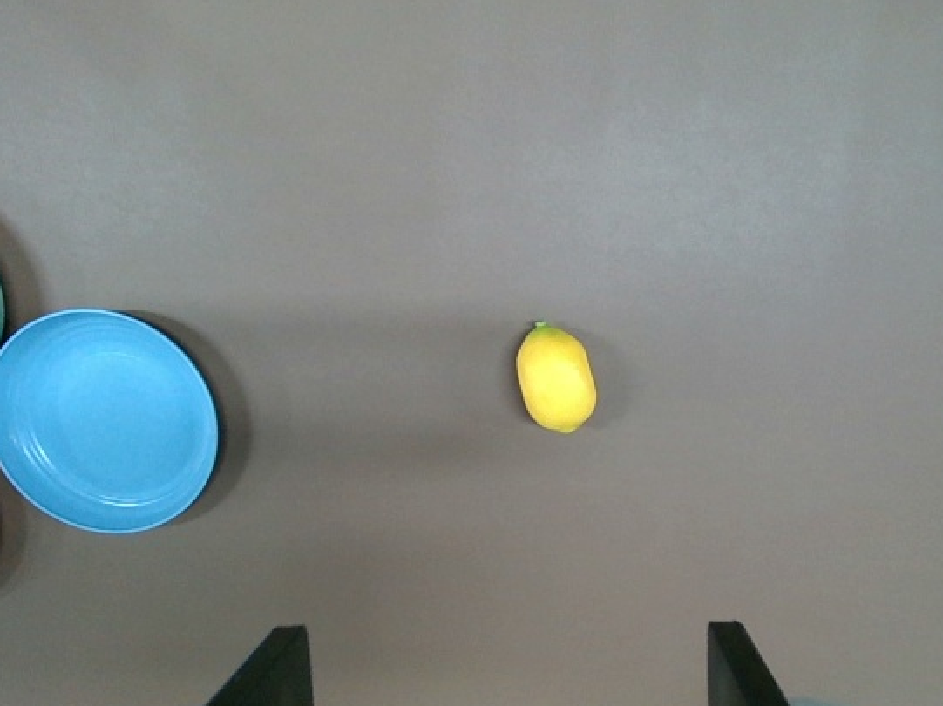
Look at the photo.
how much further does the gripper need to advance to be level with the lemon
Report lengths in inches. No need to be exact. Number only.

15

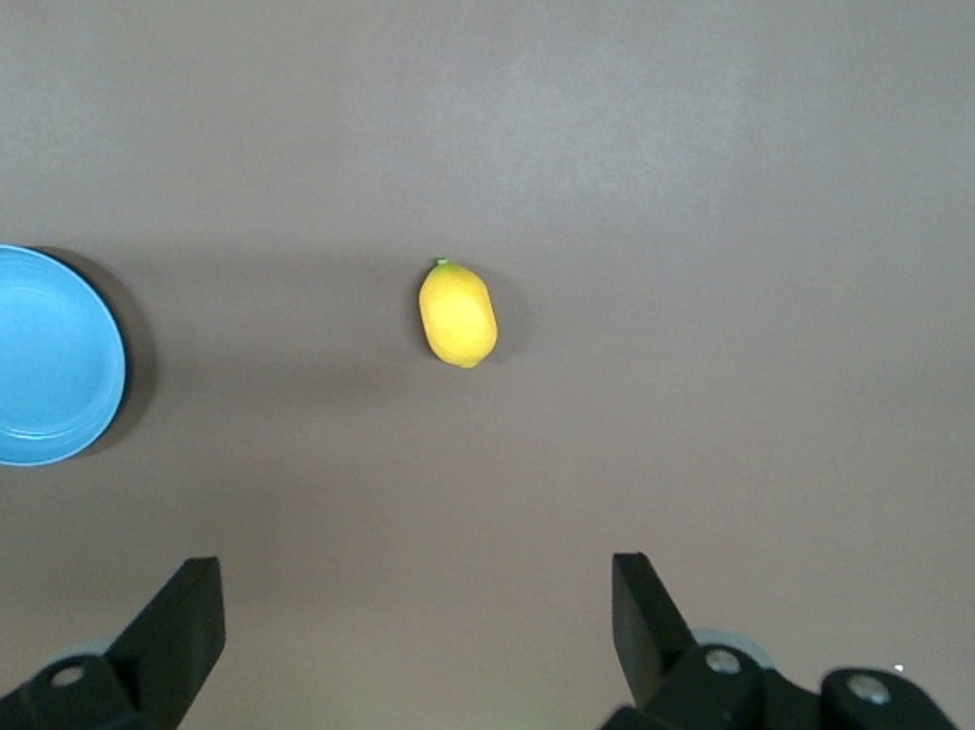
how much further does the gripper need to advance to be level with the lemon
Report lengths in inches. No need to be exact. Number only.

15

